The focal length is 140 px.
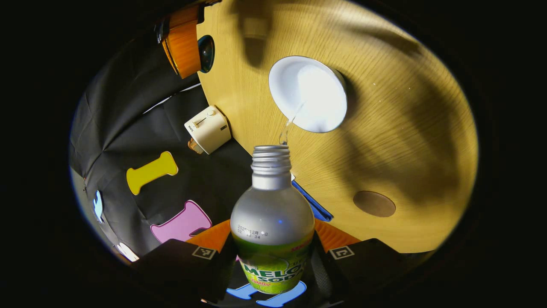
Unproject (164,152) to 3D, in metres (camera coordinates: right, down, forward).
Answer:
(-0.511, -0.016, 0.498)

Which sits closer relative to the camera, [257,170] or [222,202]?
[257,170]

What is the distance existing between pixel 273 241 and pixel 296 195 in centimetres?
3.7

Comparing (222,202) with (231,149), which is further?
(231,149)

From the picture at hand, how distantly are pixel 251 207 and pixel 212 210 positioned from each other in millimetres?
472

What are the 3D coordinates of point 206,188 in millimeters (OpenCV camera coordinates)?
(-265, 149, 486)

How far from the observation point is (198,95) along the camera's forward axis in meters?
0.579

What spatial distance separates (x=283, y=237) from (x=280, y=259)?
0.025m

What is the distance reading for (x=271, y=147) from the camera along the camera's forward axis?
0.281 ft

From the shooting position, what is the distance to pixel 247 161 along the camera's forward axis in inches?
22.49

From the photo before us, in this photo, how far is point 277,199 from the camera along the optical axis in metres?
0.079

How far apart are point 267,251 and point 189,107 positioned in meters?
0.734

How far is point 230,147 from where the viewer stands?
587mm

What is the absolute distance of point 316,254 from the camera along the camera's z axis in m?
0.063

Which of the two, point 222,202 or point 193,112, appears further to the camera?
point 193,112

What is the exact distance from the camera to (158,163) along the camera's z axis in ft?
1.551

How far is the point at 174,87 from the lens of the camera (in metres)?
0.496
